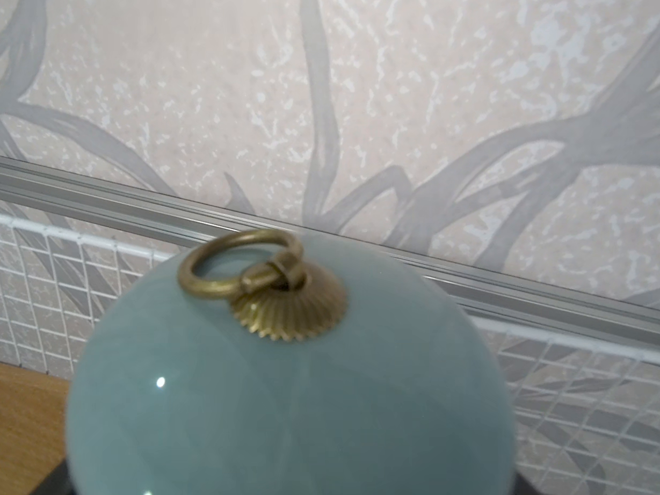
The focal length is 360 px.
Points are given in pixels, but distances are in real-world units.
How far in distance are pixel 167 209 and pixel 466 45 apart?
27.9 centimetres

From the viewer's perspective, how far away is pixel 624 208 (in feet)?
1.035

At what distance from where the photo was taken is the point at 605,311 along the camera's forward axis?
34.5 cm

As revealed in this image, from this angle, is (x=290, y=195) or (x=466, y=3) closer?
(x=466, y=3)

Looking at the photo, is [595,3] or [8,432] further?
[595,3]

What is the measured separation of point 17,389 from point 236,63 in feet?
0.815

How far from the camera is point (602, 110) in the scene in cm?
28.2

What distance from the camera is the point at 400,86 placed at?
11.08 inches

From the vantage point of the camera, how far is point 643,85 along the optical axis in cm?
27.3

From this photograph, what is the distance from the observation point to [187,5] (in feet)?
0.855

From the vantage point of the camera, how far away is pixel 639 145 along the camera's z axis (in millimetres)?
292

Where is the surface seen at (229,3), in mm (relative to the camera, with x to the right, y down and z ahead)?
(-78, -176, 259)

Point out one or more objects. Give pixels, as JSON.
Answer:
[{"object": "blue-grey tea canister", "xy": [289, 427]}]

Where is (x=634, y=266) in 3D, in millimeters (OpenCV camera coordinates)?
(245, 12, 338)

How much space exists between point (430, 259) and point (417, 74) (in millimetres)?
147

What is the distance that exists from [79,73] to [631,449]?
2.129 feet

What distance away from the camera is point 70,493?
61 millimetres

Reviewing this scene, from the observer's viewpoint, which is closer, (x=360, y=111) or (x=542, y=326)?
(x=360, y=111)
